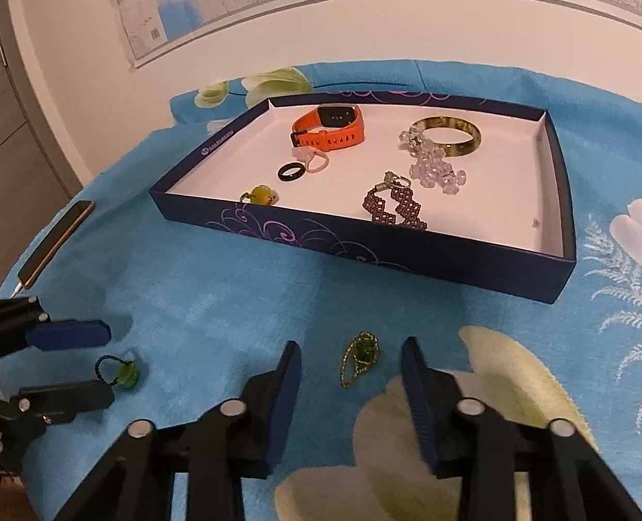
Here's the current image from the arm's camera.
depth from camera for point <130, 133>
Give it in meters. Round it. 0.69
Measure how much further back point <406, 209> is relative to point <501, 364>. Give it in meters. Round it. 0.08
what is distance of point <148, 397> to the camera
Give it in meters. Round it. 0.14
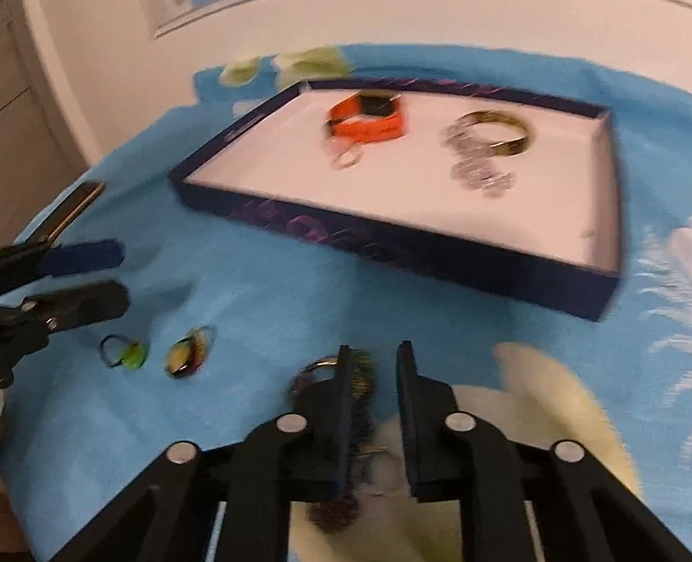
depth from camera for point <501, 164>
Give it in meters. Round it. 0.21
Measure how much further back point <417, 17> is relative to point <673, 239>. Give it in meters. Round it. 0.16
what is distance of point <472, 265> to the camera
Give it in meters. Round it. 0.15
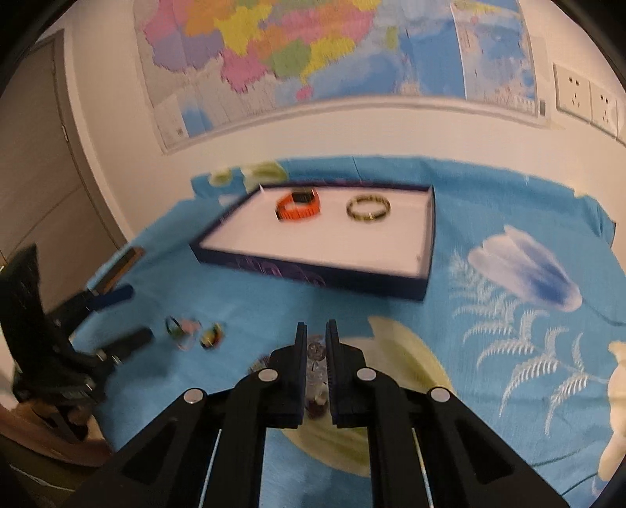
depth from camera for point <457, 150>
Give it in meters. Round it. 0.31
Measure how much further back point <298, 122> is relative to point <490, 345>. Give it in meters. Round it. 0.25
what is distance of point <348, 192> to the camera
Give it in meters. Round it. 0.35
